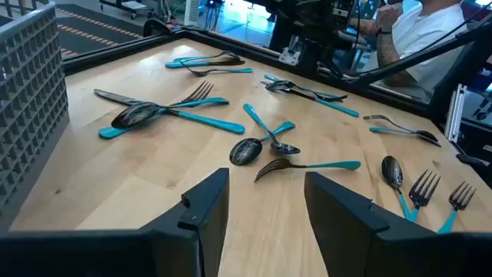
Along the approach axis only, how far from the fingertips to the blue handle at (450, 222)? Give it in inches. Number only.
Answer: 6.7
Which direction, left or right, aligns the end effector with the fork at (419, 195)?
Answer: right
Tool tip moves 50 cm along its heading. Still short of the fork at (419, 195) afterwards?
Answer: no
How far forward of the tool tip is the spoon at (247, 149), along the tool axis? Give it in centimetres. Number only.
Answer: 20.7
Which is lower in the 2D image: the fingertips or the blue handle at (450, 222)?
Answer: the blue handle at (450, 222)
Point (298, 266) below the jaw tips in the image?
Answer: yes
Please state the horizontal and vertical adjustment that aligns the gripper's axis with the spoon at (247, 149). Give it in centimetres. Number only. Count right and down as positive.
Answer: [-1.2, 6.7]
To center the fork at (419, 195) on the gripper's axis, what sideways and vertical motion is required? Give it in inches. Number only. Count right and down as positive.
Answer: [9.1, 5.4]
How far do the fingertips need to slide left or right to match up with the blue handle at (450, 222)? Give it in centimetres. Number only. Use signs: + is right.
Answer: 25.2
